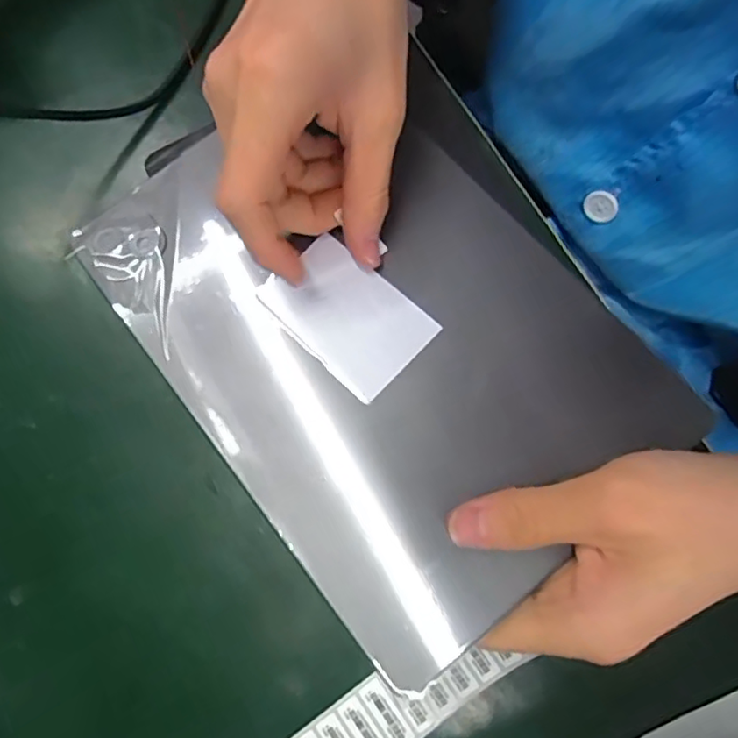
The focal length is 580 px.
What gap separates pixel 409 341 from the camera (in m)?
0.254

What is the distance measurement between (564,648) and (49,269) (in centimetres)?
29.2

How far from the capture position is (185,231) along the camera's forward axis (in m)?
0.278

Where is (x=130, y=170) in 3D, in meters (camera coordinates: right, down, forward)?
(-0.133, -0.110, 0.325)

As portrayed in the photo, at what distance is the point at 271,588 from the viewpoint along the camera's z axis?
0.273m

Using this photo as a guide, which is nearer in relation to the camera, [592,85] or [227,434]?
[227,434]

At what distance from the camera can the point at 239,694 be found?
0.265m

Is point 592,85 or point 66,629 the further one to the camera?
point 592,85

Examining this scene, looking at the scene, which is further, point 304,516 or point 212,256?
point 212,256

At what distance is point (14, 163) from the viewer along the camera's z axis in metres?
0.305

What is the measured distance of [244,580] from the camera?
0.275 m

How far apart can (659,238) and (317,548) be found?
0.826 ft

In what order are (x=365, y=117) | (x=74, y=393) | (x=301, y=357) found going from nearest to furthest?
(x=365, y=117), (x=301, y=357), (x=74, y=393)

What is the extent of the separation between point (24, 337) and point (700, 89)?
1.125 feet

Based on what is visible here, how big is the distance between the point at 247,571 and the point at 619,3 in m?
0.321

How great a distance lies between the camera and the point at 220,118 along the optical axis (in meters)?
0.219

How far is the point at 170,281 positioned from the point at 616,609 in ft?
0.745

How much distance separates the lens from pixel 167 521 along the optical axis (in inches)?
11.18

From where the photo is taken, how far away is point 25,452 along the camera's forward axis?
0.290 metres

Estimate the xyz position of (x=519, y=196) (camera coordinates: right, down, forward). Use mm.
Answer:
(83, -95, 322)

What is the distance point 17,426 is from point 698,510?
0.301 m

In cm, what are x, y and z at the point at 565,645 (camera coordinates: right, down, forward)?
(7.0, 9.9, 20.9)

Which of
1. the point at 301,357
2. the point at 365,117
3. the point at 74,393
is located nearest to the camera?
the point at 365,117
